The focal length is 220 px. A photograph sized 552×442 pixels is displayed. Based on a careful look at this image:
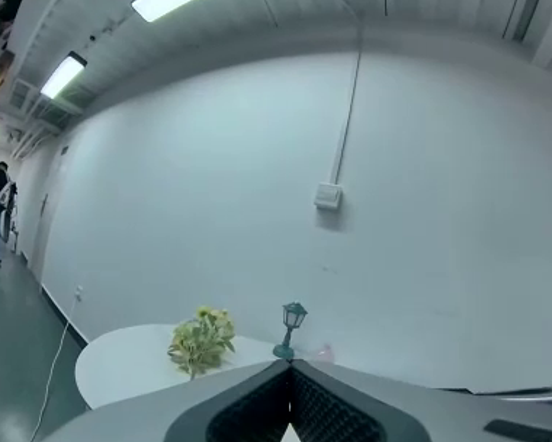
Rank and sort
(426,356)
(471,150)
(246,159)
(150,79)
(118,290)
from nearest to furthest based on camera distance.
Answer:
(426,356) < (471,150) < (246,159) < (118,290) < (150,79)

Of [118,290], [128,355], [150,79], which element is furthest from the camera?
[150,79]

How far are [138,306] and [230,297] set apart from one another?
0.627 m

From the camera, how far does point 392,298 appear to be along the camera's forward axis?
0.654 meters

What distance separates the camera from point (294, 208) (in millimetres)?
874

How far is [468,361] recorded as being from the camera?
0.492 metres

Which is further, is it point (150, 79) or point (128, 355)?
point (150, 79)

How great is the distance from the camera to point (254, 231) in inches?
35.74

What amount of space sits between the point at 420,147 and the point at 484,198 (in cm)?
31.1

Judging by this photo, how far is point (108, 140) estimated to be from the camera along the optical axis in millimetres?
1715

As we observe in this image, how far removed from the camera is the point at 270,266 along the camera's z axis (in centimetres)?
84.2

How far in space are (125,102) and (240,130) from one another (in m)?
1.602

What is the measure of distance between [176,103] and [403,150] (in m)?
1.444

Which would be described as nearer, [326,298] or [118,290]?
[326,298]

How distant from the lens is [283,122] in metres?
1.010

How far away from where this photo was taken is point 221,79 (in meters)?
1.294

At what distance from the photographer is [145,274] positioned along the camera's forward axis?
1088 mm

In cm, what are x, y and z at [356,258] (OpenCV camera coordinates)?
(28.7, 12.8, 73.7)

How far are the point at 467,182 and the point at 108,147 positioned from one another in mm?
2461

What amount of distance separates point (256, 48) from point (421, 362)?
1.870 m

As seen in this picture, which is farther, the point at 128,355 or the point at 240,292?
the point at 240,292

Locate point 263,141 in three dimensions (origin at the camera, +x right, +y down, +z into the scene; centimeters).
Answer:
(-5.9, -37.6, 102.1)

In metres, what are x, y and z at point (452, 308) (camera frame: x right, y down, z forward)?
(0.595, 0.281, 0.569)
